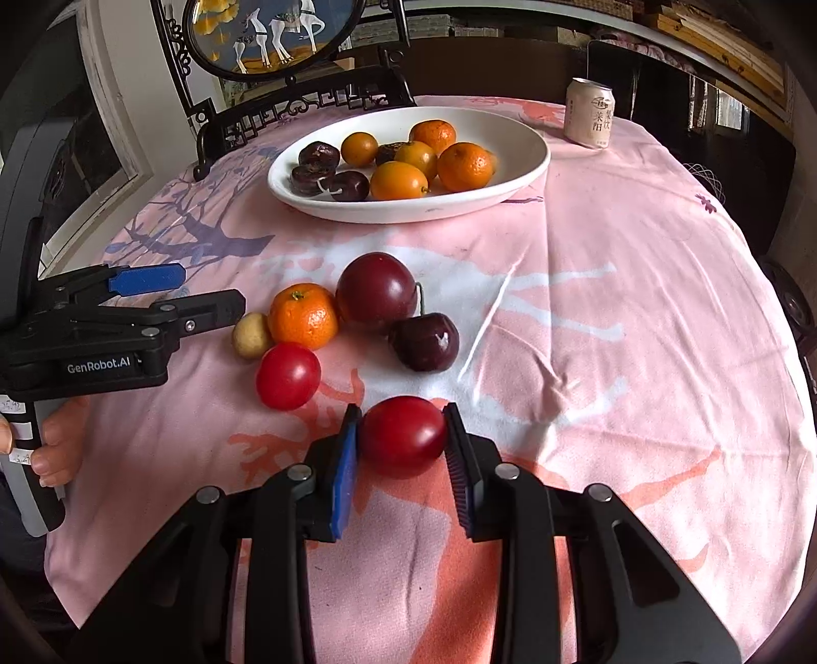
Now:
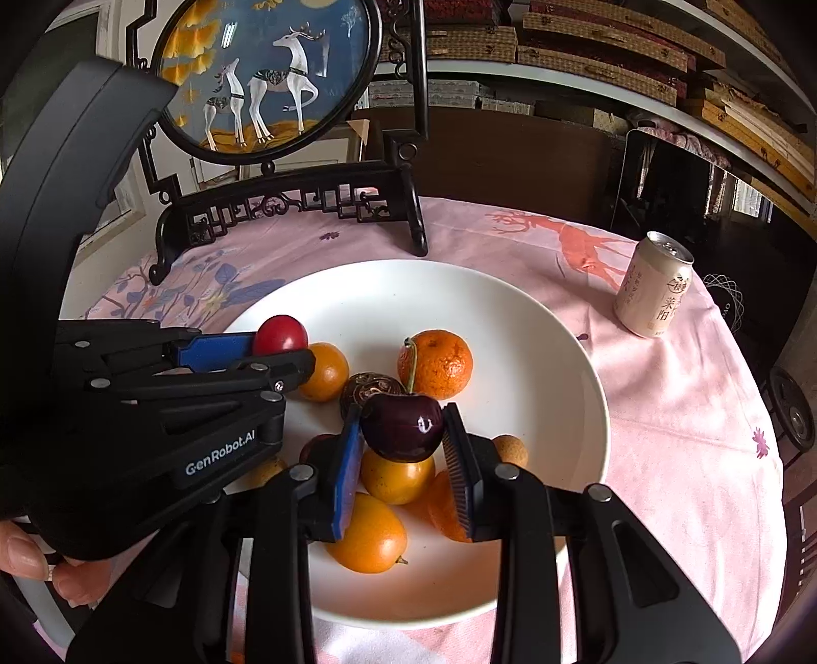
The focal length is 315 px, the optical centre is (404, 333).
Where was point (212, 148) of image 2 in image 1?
[243, 72]
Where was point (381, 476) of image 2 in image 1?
[407, 154]
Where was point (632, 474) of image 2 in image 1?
[584, 189]
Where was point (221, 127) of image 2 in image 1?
[250, 56]
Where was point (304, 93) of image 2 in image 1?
[314, 26]
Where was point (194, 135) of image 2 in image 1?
[227, 65]
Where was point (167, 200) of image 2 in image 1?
[203, 119]
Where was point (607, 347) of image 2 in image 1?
[557, 145]
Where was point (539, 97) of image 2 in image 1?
[508, 23]
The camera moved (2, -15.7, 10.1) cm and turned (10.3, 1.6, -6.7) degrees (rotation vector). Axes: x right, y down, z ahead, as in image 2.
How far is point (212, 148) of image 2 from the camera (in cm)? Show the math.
Same point in image 1: (243, 72)
Lens distortion: too large to triangulate
Estimated depth ≈ 29.7 cm
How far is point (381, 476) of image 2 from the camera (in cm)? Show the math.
Same point in image 1: (407, 154)
Lens distortion: too large to triangulate
Estimated depth ≈ 12.8 cm
